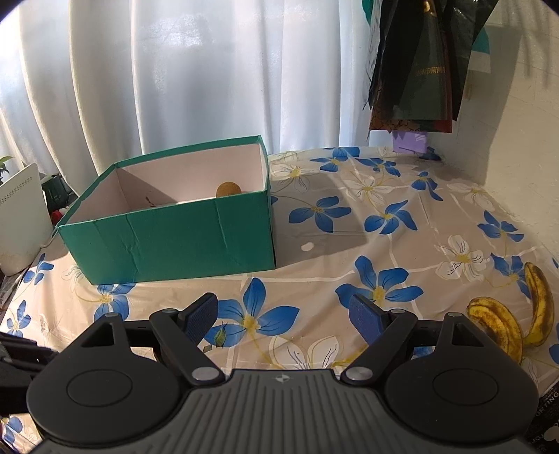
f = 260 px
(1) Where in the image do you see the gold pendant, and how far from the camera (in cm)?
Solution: No gold pendant in view, so I can't say.
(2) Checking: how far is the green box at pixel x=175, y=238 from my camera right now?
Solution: 27 cm.
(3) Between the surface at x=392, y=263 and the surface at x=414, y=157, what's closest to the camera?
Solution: The surface at x=392, y=263.
